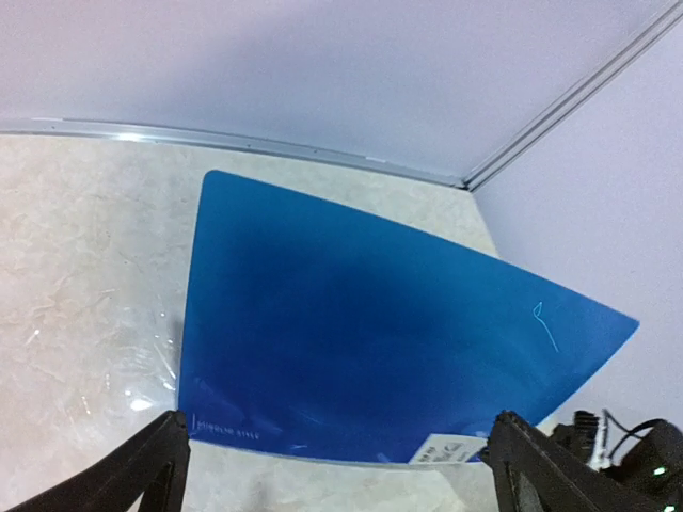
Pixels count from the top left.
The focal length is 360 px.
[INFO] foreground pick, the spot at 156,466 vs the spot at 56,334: the spot at 156,466
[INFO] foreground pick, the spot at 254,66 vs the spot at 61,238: the spot at 61,238
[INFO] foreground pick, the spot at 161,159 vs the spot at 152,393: the spot at 152,393
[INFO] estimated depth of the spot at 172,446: 3 inches
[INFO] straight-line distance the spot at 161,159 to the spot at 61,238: 6 inches
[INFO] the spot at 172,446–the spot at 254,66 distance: 16 inches
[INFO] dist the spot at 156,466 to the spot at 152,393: 10 inches
